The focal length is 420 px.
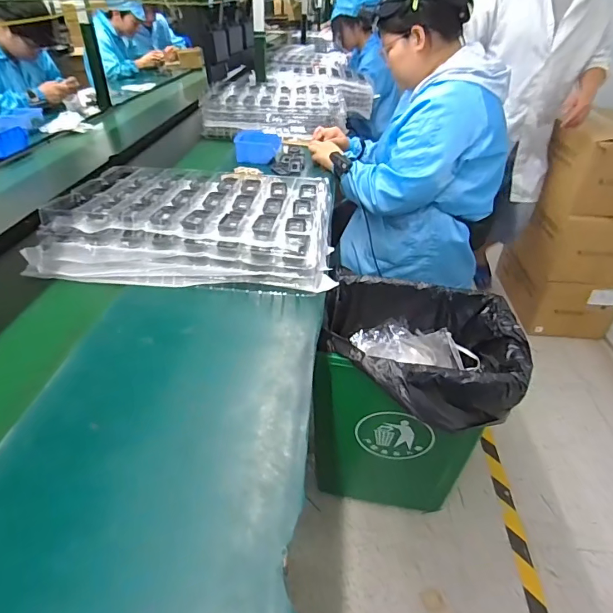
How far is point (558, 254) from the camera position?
1.648m

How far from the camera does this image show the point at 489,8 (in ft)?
4.498

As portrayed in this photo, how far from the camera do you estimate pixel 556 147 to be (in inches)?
62.11

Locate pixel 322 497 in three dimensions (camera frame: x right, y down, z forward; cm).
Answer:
(4.5, 52.1, 113.7)

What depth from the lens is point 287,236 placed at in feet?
2.427

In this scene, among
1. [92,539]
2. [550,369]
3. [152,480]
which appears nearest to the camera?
[92,539]

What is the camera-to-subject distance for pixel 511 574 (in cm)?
98.4

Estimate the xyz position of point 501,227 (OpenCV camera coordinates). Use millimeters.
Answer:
(825, -336, 1769)

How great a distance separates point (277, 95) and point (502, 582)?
5.157ft

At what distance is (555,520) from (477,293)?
2.128ft

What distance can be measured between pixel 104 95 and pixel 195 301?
1353mm

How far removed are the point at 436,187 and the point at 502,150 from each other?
0.206 meters

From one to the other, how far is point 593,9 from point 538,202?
25.32 inches

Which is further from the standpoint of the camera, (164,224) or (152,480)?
(164,224)

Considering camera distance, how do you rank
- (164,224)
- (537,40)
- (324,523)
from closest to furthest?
1. (164,224)
2. (324,523)
3. (537,40)

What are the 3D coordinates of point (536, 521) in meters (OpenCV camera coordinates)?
(0.607, 0.567, 1.103)

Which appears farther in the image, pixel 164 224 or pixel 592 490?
pixel 592 490

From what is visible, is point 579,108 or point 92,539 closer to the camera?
point 92,539

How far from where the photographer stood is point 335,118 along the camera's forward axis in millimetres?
1441

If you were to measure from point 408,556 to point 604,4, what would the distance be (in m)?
1.697

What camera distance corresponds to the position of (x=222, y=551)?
39.5cm

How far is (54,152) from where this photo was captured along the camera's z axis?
1.308 m

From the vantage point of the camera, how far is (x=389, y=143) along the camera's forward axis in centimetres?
110.5
